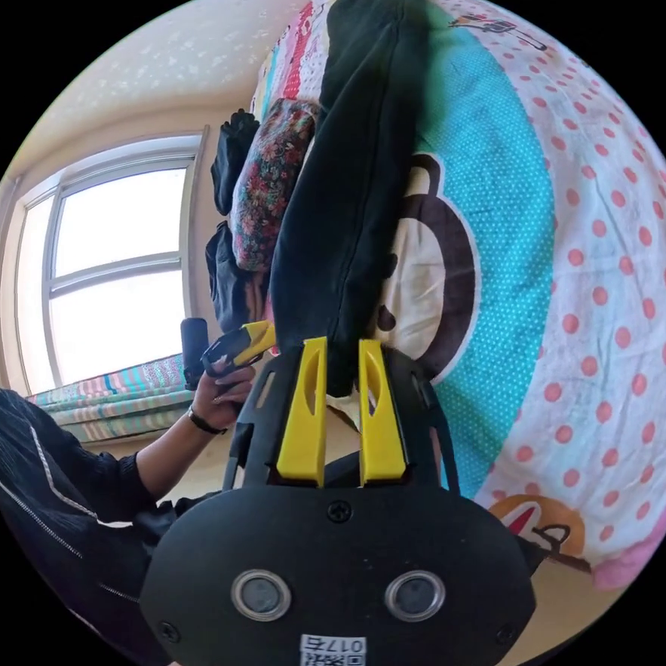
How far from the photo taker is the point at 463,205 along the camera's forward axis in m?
0.08

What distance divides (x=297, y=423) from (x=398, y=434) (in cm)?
3.7

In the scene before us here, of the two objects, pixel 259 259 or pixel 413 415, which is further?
pixel 259 259

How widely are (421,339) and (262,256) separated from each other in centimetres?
31.4

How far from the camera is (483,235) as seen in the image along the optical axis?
78 mm

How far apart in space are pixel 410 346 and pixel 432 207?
0.272 feet

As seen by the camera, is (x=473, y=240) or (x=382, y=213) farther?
(x=382, y=213)

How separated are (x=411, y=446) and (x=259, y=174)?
0.35 m

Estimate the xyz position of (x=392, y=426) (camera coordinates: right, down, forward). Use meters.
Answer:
(0.022, 0.034, 0.070)

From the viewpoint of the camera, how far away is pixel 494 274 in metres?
0.08

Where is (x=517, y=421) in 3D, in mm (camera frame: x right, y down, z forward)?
(80, 37, 64)

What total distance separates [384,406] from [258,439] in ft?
0.16

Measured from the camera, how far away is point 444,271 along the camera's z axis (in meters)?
0.10

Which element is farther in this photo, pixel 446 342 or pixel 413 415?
pixel 446 342

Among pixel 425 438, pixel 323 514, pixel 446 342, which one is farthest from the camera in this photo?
pixel 446 342

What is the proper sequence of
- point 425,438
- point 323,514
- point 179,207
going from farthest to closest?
point 179,207
point 425,438
point 323,514

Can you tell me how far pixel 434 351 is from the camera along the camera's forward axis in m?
0.11

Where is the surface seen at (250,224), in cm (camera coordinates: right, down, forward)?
(-13.2, -17.4, 29.9)

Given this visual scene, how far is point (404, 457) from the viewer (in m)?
0.06

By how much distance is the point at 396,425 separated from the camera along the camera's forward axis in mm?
70

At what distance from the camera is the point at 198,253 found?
100.6cm

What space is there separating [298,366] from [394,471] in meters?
0.06

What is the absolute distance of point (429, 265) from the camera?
0.348 feet
